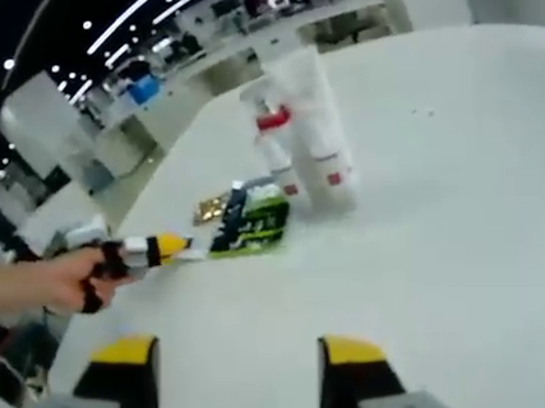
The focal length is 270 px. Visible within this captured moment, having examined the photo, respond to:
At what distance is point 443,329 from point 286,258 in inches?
7.48

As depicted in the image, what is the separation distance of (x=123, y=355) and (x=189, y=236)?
1.162ft

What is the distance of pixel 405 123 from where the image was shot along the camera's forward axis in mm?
380

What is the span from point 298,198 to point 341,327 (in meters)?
0.15

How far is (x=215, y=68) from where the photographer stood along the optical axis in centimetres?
288.3

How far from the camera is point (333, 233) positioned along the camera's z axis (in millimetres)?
299

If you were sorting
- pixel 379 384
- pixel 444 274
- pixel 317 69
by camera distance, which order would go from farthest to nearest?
pixel 317 69, pixel 444 274, pixel 379 384

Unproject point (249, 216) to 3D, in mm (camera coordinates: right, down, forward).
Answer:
(-33, 17, 383)

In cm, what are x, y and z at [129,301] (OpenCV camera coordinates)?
(-23.1, 15.9, 37.0)

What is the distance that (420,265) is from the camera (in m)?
0.22

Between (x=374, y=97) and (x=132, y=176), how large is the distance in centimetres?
358.4

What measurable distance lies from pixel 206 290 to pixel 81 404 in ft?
0.94

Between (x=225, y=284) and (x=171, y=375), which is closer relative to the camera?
(x=171, y=375)

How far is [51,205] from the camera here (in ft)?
5.03

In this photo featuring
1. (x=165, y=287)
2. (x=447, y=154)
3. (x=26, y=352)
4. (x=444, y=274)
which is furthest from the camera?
(x=26, y=352)

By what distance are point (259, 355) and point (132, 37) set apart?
553.9 cm

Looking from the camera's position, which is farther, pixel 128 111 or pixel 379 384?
pixel 128 111

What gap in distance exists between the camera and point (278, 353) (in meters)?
0.22

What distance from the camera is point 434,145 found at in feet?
1.04

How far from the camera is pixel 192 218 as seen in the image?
45.5cm

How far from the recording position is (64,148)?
331.8cm

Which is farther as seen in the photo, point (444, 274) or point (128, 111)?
point (128, 111)

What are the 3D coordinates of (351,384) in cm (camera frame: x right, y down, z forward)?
(2.8, 5.7, 6.9)
